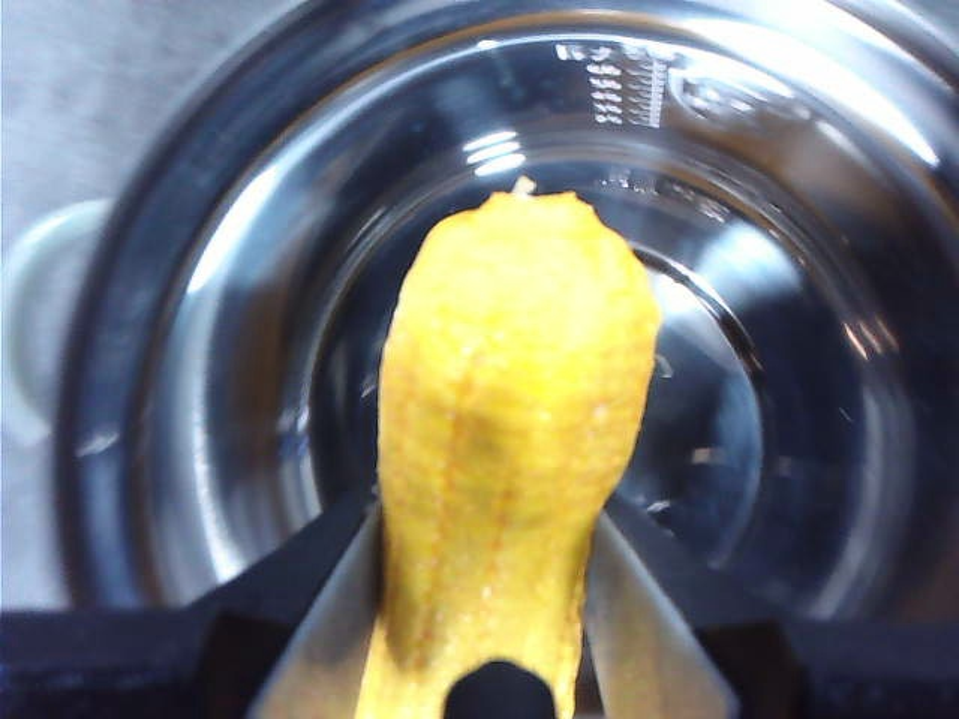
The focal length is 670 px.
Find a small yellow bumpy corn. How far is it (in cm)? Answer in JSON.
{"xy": [510, 435], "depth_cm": 9.1}
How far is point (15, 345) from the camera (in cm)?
18.8
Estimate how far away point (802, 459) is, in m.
0.221
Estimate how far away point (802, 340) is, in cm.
21.4
